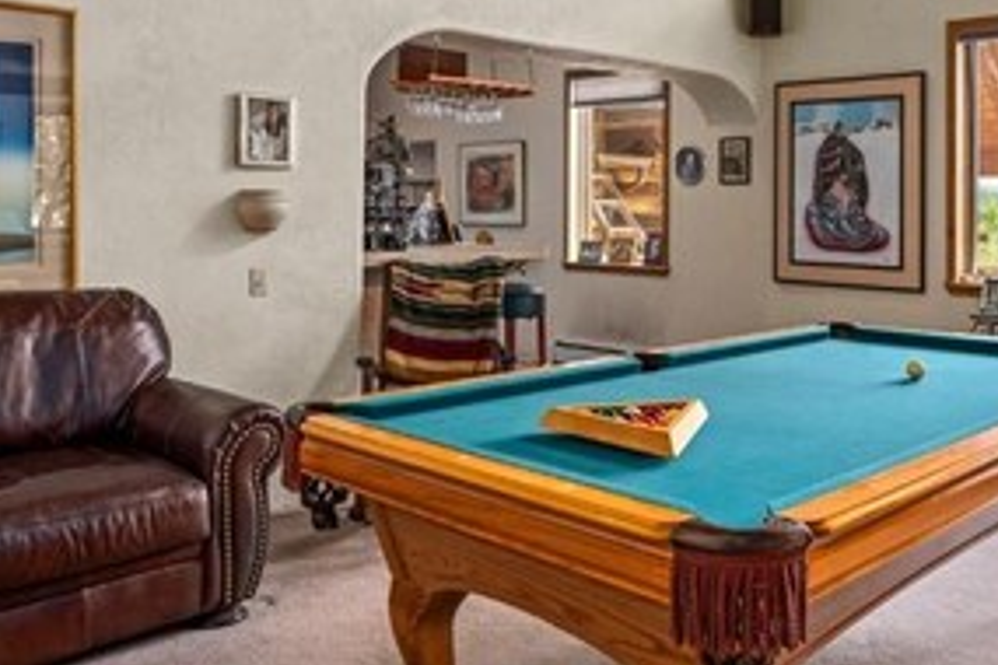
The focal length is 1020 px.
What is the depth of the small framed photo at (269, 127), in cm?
434.4
